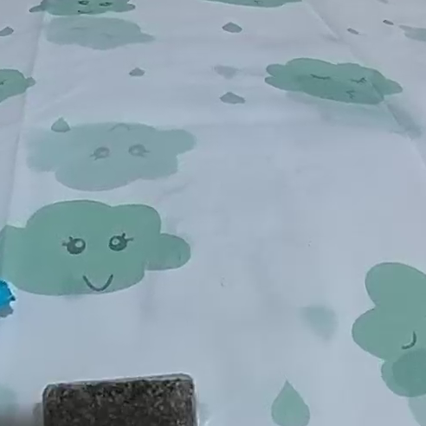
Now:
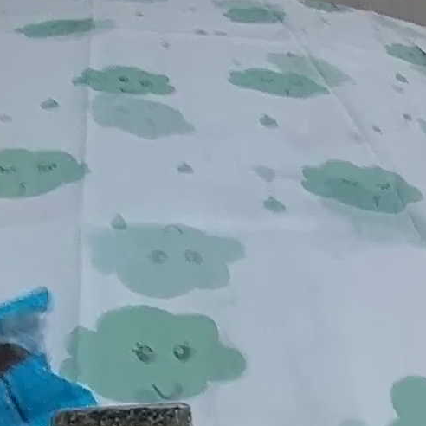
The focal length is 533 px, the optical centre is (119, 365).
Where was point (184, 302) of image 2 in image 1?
[125, 193]
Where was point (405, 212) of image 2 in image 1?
[383, 104]
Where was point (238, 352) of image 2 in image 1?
[182, 239]
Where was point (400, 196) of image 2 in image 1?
[377, 89]
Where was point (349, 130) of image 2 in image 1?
[322, 33]
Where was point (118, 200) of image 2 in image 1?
[63, 106]
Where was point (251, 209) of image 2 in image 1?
[207, 104]
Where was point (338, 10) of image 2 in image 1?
out of view
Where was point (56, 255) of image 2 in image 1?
out of view
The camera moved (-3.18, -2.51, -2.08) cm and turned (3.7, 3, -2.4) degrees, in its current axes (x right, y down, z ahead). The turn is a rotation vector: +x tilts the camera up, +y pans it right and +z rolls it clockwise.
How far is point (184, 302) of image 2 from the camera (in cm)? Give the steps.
Match in image 1: (125, 193)
Lens distortion: too large to triangulate
Estimated depth ≈ 21.3 cm
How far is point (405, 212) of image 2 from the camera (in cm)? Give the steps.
Match in image 1: (383, 104)
Lens distortion: too large to triangulate
Estimated depth ≈ 25.0 cm
